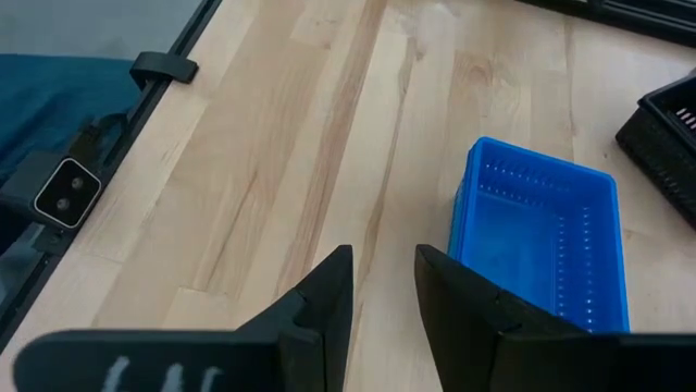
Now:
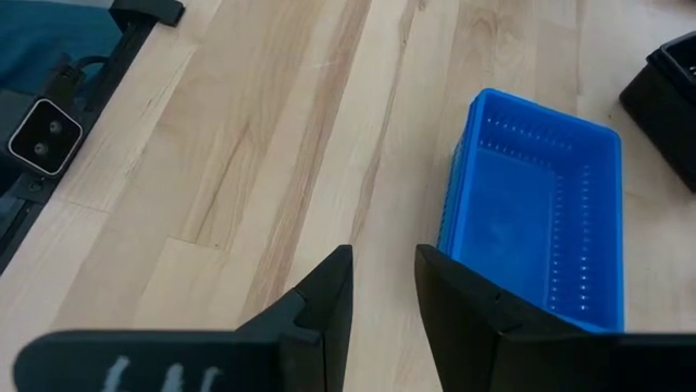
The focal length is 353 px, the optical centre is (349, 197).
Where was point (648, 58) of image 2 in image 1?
[639, 101]
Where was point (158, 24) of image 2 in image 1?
[173, 82]
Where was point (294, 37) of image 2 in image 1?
[299, 90]
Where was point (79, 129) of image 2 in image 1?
[98, 183]
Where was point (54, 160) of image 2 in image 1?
[74, 214]
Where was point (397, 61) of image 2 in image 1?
[397, 109]
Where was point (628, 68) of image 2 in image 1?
[620, 107]
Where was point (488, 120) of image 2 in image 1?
[487, 165]
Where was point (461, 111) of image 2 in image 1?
[460, 157]
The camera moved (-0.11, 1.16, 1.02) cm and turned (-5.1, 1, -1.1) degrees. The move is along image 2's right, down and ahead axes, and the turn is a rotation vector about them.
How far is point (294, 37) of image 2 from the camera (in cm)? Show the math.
Same point in image 1: (299, 90)
Lens distortion: small
Corrected for the turn = (299, 90) rotated by (5.1, -1, 1.1) degrees = (293, 53)
Shift in y = 53 - 37 = 16 px
Pixels from centre = 53 - 197 = -144 px
Depth = (focal length · move down - pixels from centre · move ahead) / shift = (353 · 1.16 - (-144) · 1.02) / 16 = (409.48 - (-146.88)) / 16 = 556.36 / 16 = 34.8 cm
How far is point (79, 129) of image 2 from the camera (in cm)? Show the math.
Same point in image 1: (98, 183)
Lens distortion: small
Corrected for the turn = (98, 183) rotated by (5.1, -1, 1.1) degrees = (87, 146)
Shift in y = 146 - 129 = 17 px
Pixels from centre = 146 - 197 = -51 px
Depth = (focal length · move down - pixels from centre · move ahead) / shift = (353 · 1.16 - (-51) · 1.02) / 17 = (409.48 - (-52.02)) / 17 = 461.5 / 17 = 27.1 cm
